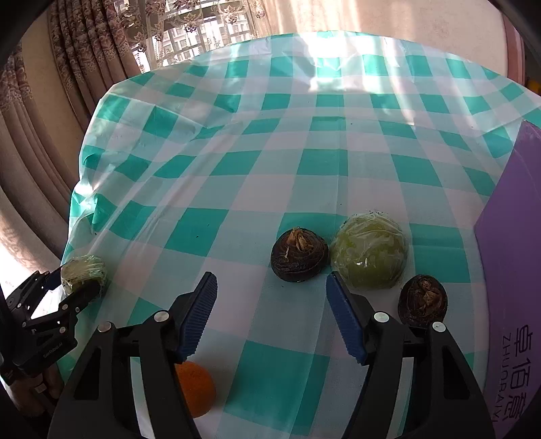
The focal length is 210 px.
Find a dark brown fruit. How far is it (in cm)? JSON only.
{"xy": [300, 254], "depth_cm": 13.2}
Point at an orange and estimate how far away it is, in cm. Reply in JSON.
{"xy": [196, 388], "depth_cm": 8.2}
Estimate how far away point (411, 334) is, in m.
0.062
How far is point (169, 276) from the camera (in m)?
0.167
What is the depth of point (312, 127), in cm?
29.1
